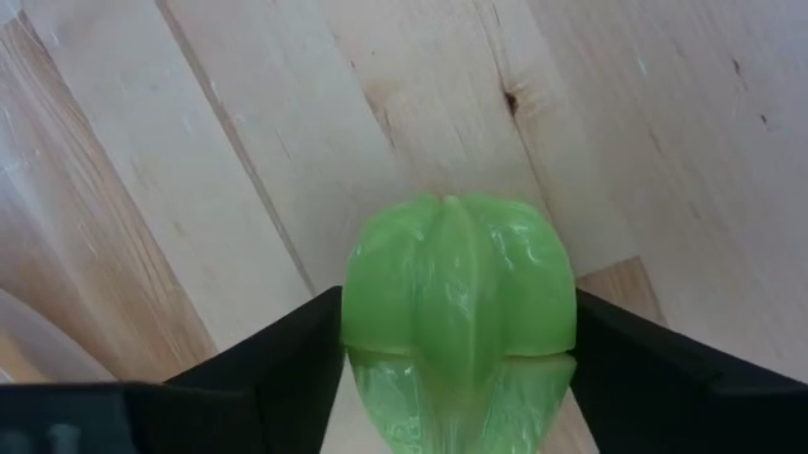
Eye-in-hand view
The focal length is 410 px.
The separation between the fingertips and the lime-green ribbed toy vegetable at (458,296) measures 2.8 centimetres.
